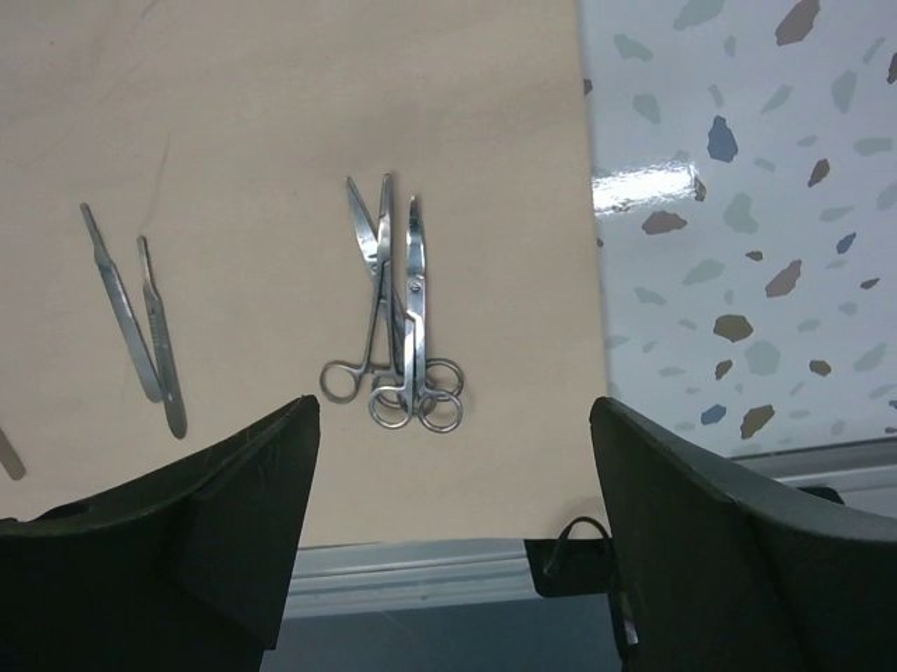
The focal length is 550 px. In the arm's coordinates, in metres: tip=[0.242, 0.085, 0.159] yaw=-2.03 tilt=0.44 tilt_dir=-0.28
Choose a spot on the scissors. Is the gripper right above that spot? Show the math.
Scissors: pixel (374, 245)
Where the gripper would land: (482, 253)
Error right in the picture ≈ -0.055 m
Error up in the picture ≈ 0.003 m
Picture right, in the arm's axes = (cos(yaw), sin(yaw)) = (cos(-2.03), sin(-2.03)) = (-0.443, -0.896)
Picture up, in the arm's axes = (-sin(yaw), cos(yaw)) = (0.896, -0.443)
Move = error right · picture right + error up · picture up = -0.055 · (-0.443, -0.896) + 0.003 · (0.896, -0.443) = (0.027, 0.048) m
Goal = tip + move = (0.242, 0.085) + (0.027, 0.048) = (0.269, 0.133) m
Length of the move = √(0.027² + 0.048²) = 0.055 m
Lined up (within 0.02 m)? 0.055 ≥ 0.02, so no
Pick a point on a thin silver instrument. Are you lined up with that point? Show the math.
Thin silver instrument: pixel (110, 276)
Where the gripper would land: (482, 253)
Error right in the picture ≈ -0.208 m
Error up in the picture ≈ -0.017 m
Picture right, in the arm's axes = (cos(yaw), sin(yaw)) = (cos(-2.03), sin(-2.03)) = (-0.443, -0.896)
Picture up, in the arm's axes = (-sin(yaw), cos(yaw)) = (0.896, -0.443)
Move = error right · picture right + error up · picture up = -0.208 · (-0.443, -0.896) + (-0.017) · (0.896, -0.443) = (0.077, 0.194) m
Goal = tip + move = (0.242, 0.085) + (0.077, 0.194) = (0.319, 0.279) m
Length of the move = √(0.077² + 0.194²) = 0.209 m
Lined up (within 0.02 m)? 0.209 ≥ 0.02, so no
